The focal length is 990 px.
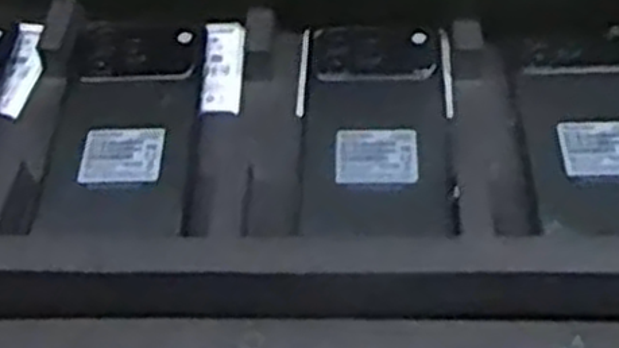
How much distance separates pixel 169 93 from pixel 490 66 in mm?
177

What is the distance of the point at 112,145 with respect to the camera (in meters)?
0.514

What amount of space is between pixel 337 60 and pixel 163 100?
9.8cm

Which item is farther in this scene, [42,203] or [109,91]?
[109,91]

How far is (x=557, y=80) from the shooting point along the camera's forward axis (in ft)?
1.747

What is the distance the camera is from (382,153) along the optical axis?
19.78 inches

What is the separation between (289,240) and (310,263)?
0.050ft

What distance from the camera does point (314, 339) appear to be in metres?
0.466

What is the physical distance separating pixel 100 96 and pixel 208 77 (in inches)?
2.37

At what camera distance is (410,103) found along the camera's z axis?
1.735ft

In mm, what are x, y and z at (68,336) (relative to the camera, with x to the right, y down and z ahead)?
(-113, 76, 471)

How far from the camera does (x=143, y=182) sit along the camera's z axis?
0.498 meters

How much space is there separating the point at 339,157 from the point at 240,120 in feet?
0.214

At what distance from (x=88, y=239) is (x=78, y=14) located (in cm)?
17.0

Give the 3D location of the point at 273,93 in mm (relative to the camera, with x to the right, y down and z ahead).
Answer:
(-20, -44, 546)

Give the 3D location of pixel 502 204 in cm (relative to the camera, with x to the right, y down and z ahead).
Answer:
(9.2, 1.4, 47.6)

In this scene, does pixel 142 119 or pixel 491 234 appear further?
pixel 142 119

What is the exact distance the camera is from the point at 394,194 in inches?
19.20

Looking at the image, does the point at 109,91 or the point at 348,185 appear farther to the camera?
the point at 109,91

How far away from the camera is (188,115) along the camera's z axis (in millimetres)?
532

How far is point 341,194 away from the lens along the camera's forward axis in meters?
0.489
